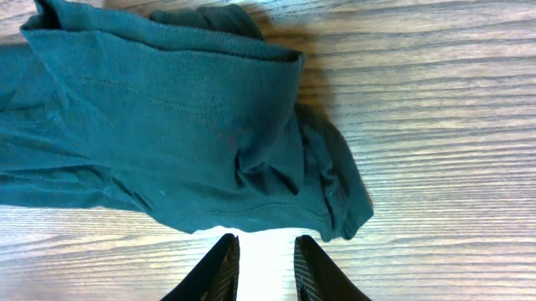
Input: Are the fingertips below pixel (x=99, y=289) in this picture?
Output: No.
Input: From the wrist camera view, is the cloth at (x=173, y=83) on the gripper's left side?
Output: yes
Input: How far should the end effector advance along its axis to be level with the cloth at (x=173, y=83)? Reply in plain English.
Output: Along where the gripper points, the separation between its tips and the cloth at (x=173, y=83) is 69 mm.
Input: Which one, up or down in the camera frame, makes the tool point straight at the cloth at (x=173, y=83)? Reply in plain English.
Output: To be aimed dead at the cloth at (x=173, y=83), I should move in my camera view up.
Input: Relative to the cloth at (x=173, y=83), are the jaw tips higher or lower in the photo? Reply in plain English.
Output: In the photo, the jaw tips appear lower than the cloth at (x=173, y=83).
